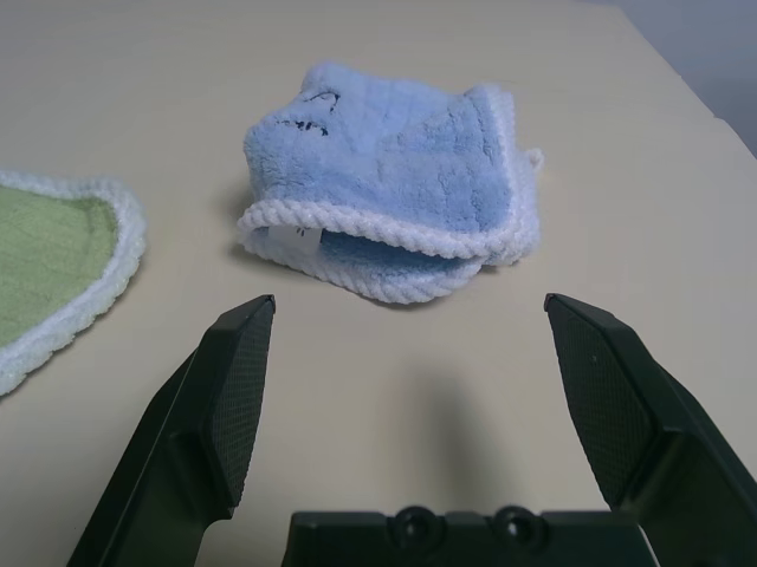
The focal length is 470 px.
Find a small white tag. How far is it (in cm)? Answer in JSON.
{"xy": [298, 239], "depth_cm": 18.2}
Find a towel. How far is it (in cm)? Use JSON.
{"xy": [395, 186], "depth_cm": 17.2}
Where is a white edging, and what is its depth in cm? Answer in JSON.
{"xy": [30, 351], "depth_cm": 15.0}
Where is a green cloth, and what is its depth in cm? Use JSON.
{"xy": [56, 241], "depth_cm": 18.8}
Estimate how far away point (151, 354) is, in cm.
16.4
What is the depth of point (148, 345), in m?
0.166
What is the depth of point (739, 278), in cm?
21.9
